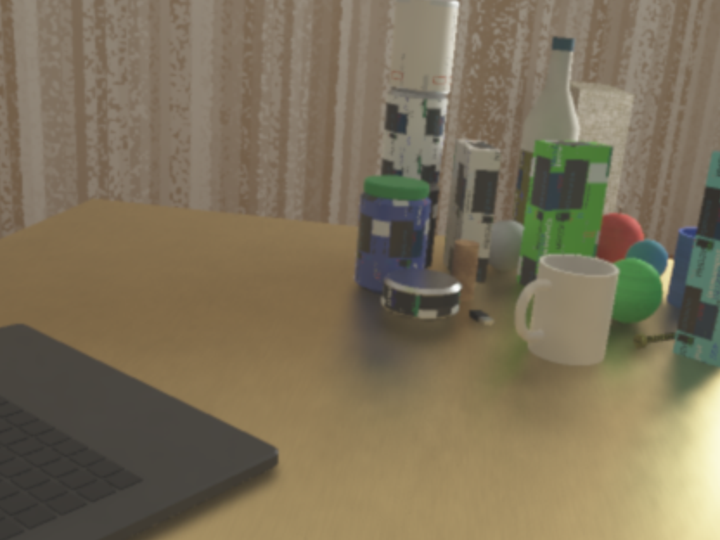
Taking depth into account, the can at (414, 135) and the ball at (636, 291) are 31.9 cm apart.
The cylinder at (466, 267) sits 94.7 cm from the camera.
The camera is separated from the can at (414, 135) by 100.1 cm.
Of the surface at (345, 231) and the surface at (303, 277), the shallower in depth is the surface at (303, 277).
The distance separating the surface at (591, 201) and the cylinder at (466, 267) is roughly 19.5 cm.
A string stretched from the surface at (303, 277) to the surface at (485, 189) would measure 24.2 cm.
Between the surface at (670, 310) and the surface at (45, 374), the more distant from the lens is the surface at (670, 310).
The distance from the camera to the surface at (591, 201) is 101.5 cm.
